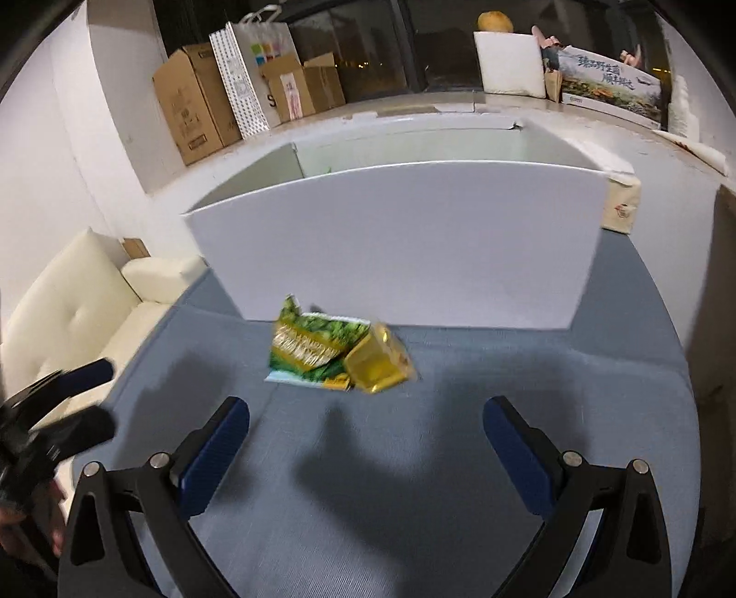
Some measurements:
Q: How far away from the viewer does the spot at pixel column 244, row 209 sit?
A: 159 mm
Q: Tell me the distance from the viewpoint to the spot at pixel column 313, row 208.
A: 149 mm
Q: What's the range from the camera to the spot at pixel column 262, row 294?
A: 222 mm
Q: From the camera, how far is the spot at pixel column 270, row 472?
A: 153 mm
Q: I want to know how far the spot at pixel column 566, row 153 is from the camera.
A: 129 mm
